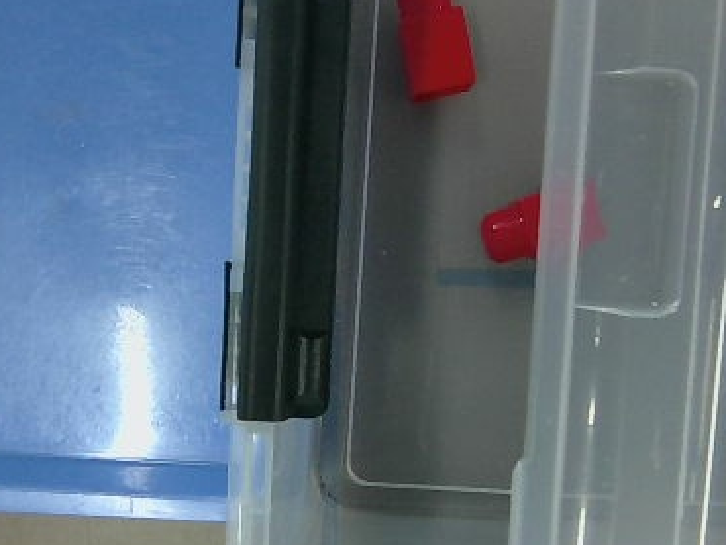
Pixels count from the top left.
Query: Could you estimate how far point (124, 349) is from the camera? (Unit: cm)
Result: Point (124, 349) sits about 48.6 cm away.
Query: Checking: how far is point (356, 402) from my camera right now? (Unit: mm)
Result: About 489 mm.
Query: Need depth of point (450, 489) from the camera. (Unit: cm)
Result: Somewhere near 49.2 cm.
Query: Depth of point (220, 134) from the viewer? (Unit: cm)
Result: Roughly 48.4 cm.
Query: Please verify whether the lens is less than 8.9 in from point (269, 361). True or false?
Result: False
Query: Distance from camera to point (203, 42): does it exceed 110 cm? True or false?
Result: False
